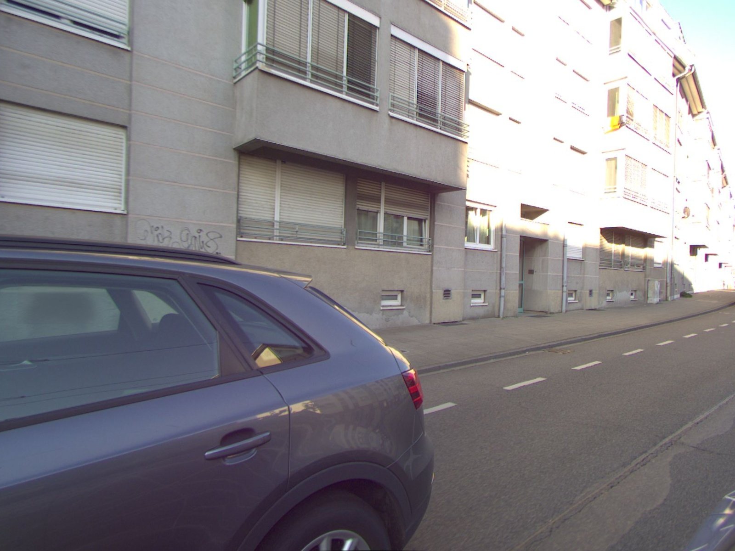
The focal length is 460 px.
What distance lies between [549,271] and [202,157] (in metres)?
12.1

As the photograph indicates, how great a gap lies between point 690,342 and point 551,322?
3335 millimetres

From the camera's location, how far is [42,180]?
6.56m

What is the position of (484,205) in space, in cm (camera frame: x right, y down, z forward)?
(347, -199, 1336)

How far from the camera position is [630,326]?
12388 mm

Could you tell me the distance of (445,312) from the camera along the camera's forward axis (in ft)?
39.7

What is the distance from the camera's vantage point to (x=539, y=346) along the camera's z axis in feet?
30.1

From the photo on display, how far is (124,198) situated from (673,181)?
2597 centimetres

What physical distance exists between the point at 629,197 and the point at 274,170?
15025mm

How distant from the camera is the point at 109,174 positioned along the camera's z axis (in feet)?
23.2

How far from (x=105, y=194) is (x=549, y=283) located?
13.5 m

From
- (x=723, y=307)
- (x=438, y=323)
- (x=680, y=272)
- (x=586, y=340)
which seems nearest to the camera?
(x=586, y=340)

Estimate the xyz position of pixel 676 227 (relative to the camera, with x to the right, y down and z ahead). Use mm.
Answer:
(16655, -2522, 24306)

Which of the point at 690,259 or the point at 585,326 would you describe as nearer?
the point at 585,326

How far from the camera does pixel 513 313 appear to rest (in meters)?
14.2

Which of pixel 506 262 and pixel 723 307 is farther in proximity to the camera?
pixel 723 307

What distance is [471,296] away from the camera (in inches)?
508

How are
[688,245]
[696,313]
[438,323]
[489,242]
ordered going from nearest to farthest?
[438,323] → [489,242] → [696,313] → [688,245]

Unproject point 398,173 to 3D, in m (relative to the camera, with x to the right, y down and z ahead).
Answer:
(0.69, -2.14, 9.94)

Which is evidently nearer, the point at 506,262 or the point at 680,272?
the point at 506,262

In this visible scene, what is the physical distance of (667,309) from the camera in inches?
688

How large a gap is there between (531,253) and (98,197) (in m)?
13.5

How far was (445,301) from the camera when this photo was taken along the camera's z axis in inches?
476
